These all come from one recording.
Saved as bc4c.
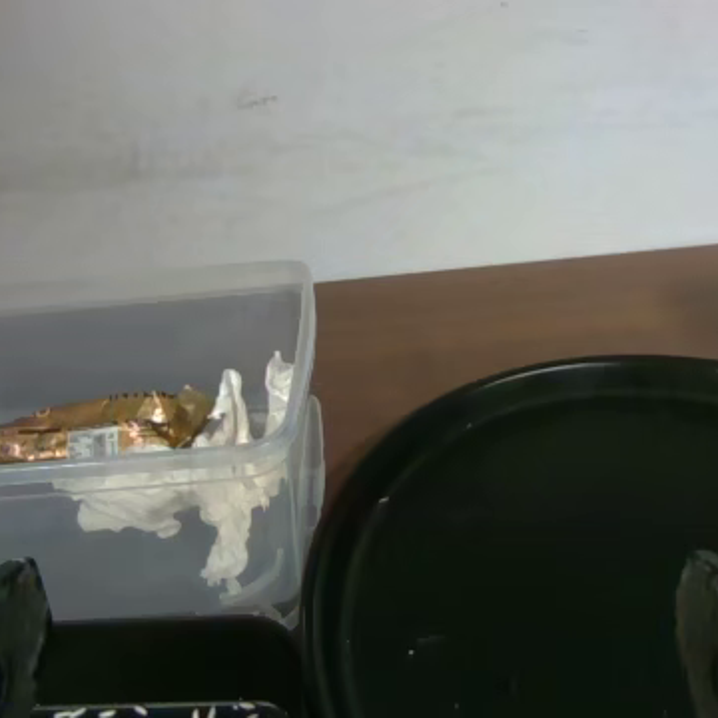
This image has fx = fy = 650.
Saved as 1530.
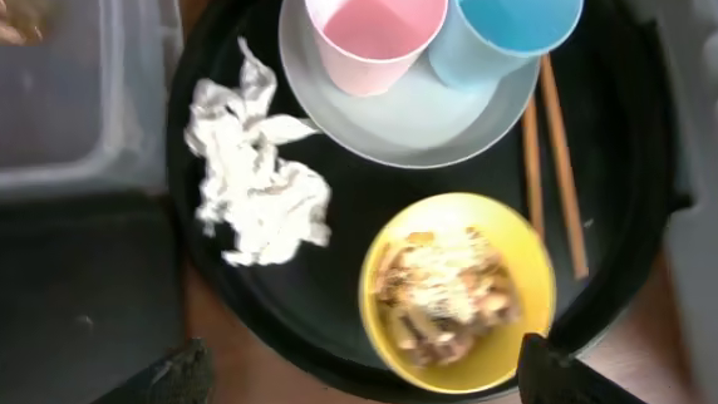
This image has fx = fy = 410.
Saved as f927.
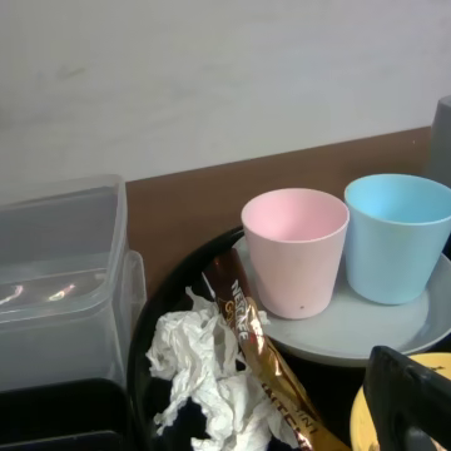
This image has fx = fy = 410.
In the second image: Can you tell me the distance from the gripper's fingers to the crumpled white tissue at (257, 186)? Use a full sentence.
The crumpled white tissue at (257, 186) lies roughly 0.189 metres from the fingertips.
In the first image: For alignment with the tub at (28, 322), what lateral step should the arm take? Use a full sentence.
In the left-right direction, the tub at (28, 322) is displaced from the claw by 0.213 metres left.
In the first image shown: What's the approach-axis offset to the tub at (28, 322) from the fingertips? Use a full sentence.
The forward offset of the tub at (28, 322) from the gripper's fingertips along the tool axis is 0.303 metres.
